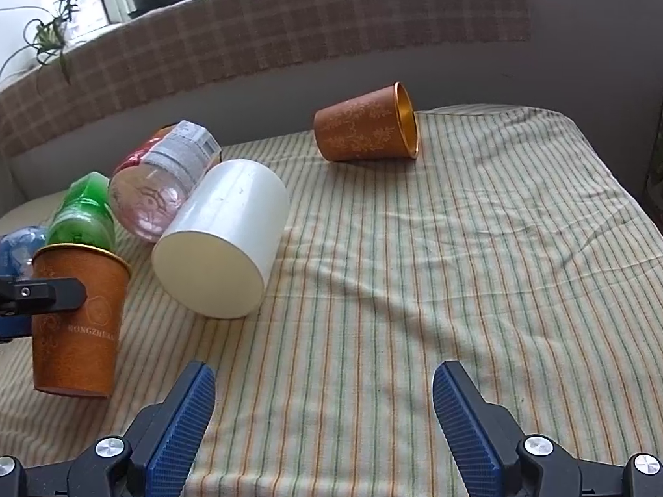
[request] Knock the white cup at pixel (214, 254) into the brown patterned paper cup at pixel (73, 345): which way does the brown patterned paper cup at pixel (73, 345) go on camera, left or right?
[reply] left
[request] Suppose the brown patterned paper cup at pixel (73, 345) gets nudged to the right in the picture; would it end up more centred?
[reply] yes
[request] If the screen darkens row by row starting at the bottom, which of the brown patterned paper cup at pixel (73, 345) or the white cup at pixel (214, 254) goes dark first?
[reply] the brown patterned paper cup
